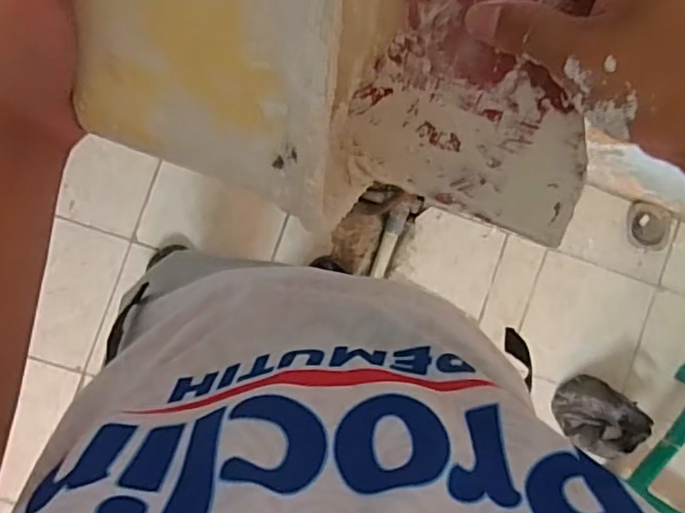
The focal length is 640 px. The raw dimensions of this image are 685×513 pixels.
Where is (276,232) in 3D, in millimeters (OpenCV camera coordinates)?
(-144, -53, 1414)

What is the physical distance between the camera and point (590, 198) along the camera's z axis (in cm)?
150.4

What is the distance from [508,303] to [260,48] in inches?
52.35

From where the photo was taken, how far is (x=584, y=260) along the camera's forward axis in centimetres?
153.2

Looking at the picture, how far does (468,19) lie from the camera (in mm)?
290

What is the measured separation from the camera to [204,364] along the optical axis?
1.139 ft

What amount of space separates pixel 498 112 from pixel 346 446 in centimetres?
16.8

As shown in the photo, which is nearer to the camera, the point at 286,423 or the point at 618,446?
the point at 286,423

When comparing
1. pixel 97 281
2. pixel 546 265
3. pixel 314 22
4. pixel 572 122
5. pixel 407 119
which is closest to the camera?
pixel 314 22

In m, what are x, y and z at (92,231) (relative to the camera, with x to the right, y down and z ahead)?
(-0.518, -0.054, 1.362)

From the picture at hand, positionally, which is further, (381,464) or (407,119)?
(407,119)

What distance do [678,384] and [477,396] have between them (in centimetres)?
140.3

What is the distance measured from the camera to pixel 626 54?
9.56 inches

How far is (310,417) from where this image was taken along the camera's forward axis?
0.967 feet

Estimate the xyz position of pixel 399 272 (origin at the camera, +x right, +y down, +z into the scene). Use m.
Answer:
(0.131, 0.037, 1.450)

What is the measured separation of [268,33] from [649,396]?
155.4 cm

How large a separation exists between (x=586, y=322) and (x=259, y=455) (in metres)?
1.403

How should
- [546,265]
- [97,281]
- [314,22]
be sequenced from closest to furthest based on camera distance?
[314,22], [97,281], [546,265]

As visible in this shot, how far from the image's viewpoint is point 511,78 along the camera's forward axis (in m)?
0.294

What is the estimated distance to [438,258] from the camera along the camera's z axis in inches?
57.39

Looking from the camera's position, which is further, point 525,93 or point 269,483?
point 525,93

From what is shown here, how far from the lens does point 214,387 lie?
33.2cm

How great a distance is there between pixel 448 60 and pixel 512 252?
123.2cm
